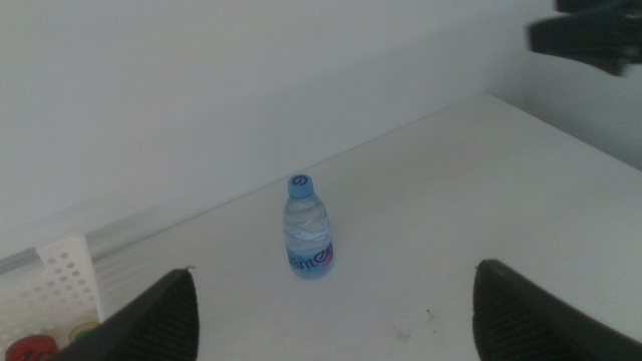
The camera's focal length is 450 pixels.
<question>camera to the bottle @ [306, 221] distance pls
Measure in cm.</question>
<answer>The depth is 56.7 cm.</answer>
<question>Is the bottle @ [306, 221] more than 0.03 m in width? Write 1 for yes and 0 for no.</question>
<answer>1</answer>
